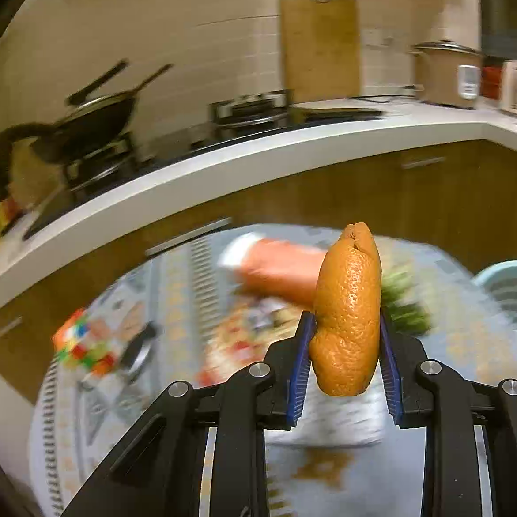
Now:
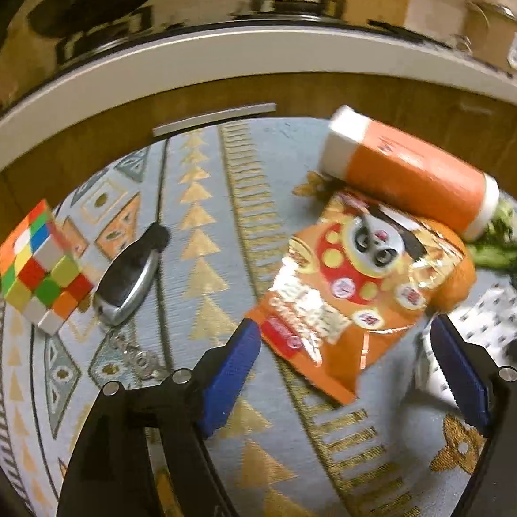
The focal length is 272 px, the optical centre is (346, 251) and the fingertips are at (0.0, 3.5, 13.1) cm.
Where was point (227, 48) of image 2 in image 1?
[186, 183]
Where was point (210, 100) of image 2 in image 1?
[182, 223]
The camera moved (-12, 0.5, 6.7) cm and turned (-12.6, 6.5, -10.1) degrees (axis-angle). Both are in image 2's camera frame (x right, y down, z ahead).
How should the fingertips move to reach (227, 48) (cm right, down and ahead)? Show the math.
Match in image 1: (186, 183)
Lens distortion: too large to triangulate
Estimated depth ≈ 19.1 cm
Right of the camera ≈ -11.6 cm
Down from the camera ≈ -19.8 cm
Offset = (right, down, depth) - fingertips = (-11.6, -19.8, 19.1) - (0.0, 3.5, 13.1) = (-11.6, -23.3, 6.0) cm
Between the fingers? no
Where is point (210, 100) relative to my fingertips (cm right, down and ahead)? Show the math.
Match in image 1: (182, 223)
Lens distortion: too large to triangulate
Estimated depth ≈ 23.2 cm
Right of the camera ≈ -14.5 cm
Down from the camera ≈ -16.2 cm
Offset = (right, down, depth) - fingertips = (-14.5, -16.2, 23.2) - (0.0, 3.5, 13.1) = (-14.5, -19.7, 10.1) cm
Between the fingers? no
